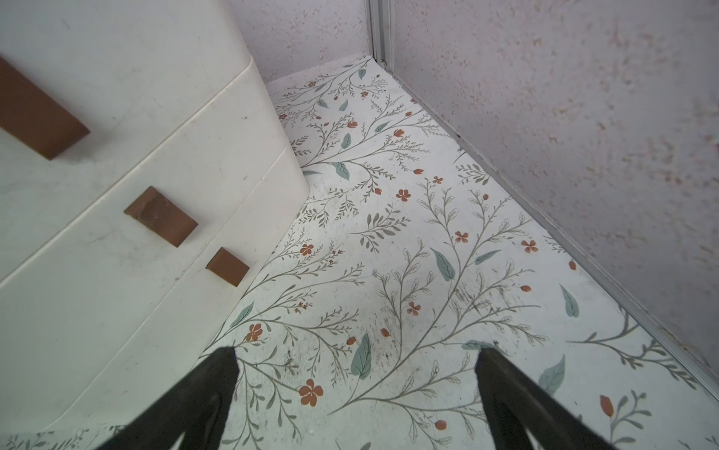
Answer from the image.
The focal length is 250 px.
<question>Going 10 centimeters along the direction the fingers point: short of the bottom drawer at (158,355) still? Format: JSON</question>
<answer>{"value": false}</answer>
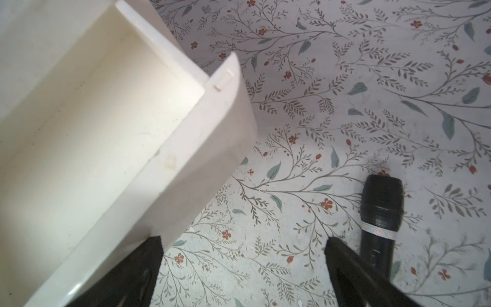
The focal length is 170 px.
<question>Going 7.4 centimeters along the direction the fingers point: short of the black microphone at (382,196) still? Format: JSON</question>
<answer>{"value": true}</answer>
